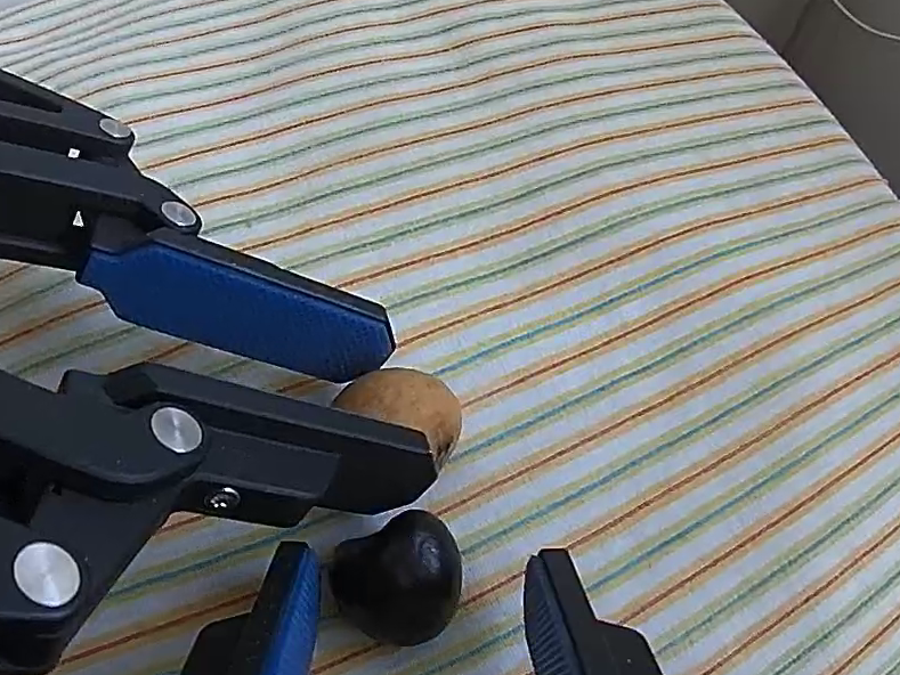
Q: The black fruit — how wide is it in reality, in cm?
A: 2.3
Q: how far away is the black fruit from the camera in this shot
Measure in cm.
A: 11.5
